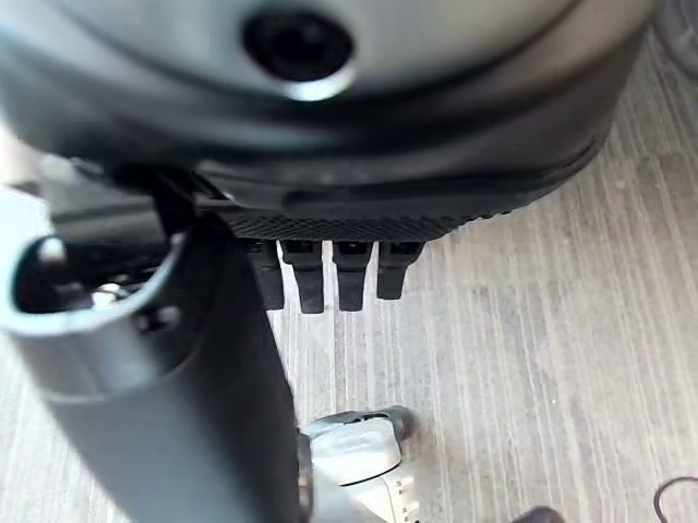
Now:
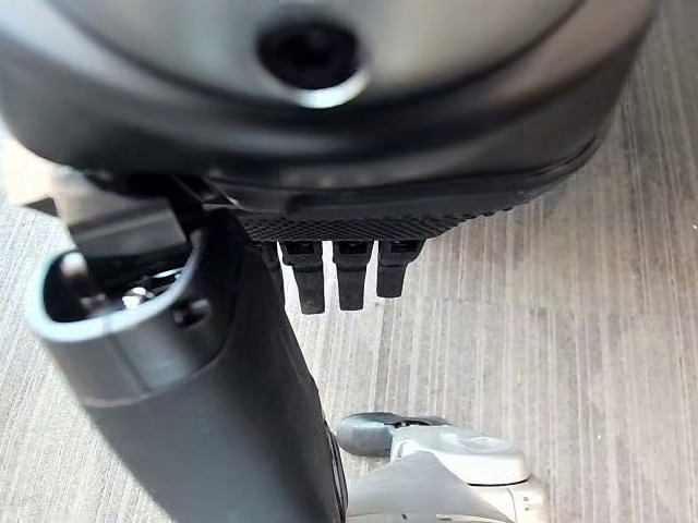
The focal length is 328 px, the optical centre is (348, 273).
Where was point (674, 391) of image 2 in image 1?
[620, 347]
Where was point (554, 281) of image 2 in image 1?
[491, 258]
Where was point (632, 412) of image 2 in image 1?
[581, 373]
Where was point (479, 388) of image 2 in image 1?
[434, 373]
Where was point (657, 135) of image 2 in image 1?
hidden
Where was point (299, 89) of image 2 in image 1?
moved
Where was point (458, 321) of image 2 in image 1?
[406, 312]
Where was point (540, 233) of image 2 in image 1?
hidden
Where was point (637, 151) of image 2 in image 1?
hidden
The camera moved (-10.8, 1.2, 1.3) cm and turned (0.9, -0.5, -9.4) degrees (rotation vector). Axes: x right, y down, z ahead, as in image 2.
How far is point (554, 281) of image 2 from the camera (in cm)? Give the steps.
In image 1: (491, 258)
Lens distortion: small
With the camera's turn undone = (491, 258) rotated by (-0.9, 0.5, 9.4) degrees = (495, 287)
Disparity in x = 495 - 554 = -59 px
Pixels from centre = 495 - 348 = 147 px
Depth = (focal length * move right - pixels from centre * move ahead) / disparity = (328 * (-10.8) - 147 * 1.3) / (-59) = (-3542.4 - 191.1) / (-59) = -3733.5 / (-59) = 63.3 cm
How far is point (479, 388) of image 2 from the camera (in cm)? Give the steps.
In image 1: (434, 373)
Lens distortion: small
With the camera's turn undone = (434, 373) rotated by (-0.9, 0.5, 9.4) degrees = (419, 392)
Disparity in x = 419 - 479 = -60 px
Pixels from centre = 419 - 348 = 71 px
Depth = (focal length * move right - pixels from centre * move ahead) / disparity = (328 * (-10.8) - 71 * 1.3) / (-60) = (-3542.4 - 92.3) / (-60) = -3634.7 / (-60) = 60.6 cm
